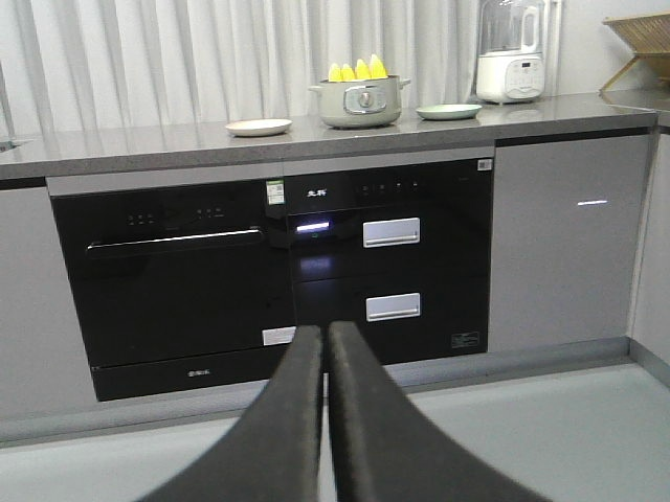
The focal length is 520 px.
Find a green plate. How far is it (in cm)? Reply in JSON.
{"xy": [449, 111], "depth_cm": 154.0}
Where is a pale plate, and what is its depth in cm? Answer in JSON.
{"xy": [259, 126], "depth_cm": 158.9}
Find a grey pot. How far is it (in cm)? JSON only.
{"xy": [358, 103], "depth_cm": 143.5}
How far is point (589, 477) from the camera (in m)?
1.259
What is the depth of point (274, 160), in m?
1.361
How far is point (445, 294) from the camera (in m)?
1.551
